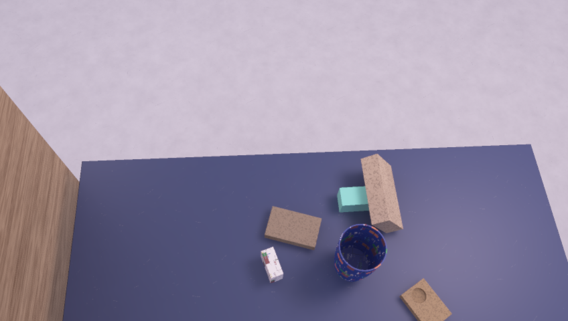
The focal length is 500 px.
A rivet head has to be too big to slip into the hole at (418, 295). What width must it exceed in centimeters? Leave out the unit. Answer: 3.0
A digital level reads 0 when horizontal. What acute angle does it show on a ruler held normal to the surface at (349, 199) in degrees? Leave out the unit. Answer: 90
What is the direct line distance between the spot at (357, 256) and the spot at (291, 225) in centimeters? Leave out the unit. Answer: 15.1
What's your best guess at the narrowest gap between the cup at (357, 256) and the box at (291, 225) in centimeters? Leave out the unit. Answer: 4.4
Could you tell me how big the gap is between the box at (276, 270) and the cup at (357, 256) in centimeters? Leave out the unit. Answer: 10.5
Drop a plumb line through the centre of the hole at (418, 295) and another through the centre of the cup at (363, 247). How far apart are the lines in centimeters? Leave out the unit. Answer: 14.6
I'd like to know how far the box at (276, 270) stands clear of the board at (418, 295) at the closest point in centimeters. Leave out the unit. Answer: 24.0
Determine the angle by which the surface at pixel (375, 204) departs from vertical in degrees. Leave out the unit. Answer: 56
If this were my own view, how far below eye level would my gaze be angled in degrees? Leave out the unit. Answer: 64
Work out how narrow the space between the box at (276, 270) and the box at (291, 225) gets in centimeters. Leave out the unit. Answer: 2.7
